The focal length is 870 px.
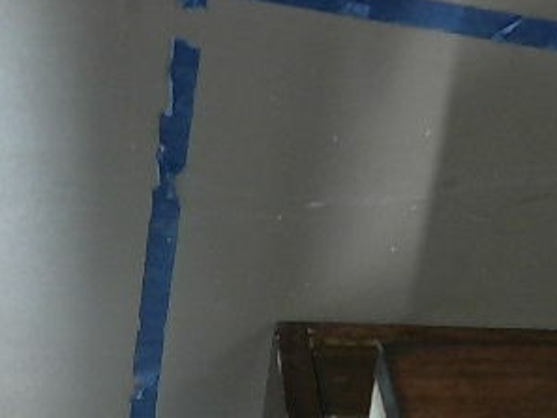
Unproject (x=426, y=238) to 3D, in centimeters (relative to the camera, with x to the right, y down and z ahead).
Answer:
(5.5, 1.1, 31.8)

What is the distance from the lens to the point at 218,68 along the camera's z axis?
0.284 meters

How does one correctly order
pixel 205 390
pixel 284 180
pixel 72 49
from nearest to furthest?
pixel 72 49, pixel 284 180, pixel 205 390

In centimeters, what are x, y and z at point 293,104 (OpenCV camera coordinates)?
(0.5, -3.5, 29.1)

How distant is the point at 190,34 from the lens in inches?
10.99

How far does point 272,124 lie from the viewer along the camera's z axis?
0.294 m

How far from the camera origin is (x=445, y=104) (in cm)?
29.4

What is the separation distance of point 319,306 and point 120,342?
74 mm

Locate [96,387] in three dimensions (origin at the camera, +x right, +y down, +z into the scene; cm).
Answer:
(-6.8, 6.7, 33.8)

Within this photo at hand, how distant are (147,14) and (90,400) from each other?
15.1cm

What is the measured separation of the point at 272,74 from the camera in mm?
286

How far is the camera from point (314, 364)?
30.4 centimetres

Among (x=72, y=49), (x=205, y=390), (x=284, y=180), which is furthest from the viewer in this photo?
(x=205, y=390)

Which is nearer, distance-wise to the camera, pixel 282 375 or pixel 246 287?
pixel 282 375

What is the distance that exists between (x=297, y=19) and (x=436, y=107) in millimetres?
56

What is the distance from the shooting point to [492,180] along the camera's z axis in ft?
1.011

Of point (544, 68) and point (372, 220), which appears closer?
point (544, 68)

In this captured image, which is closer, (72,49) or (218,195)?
(72,49)

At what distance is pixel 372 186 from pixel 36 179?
112mm

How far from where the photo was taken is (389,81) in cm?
28.9

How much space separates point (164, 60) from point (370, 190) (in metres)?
0.083

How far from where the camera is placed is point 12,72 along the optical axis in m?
0.281
